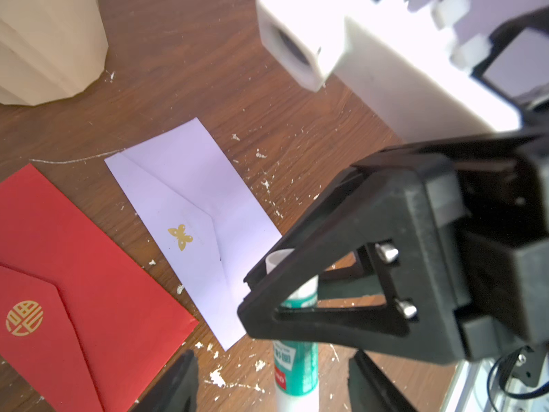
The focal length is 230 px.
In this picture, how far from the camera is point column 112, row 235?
0.216 metres
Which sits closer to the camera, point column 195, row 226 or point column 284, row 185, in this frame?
point column 195, row 226
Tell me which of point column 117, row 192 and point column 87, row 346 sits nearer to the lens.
point column 87, row 346
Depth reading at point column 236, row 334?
0.210 metres
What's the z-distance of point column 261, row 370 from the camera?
0.206 metres
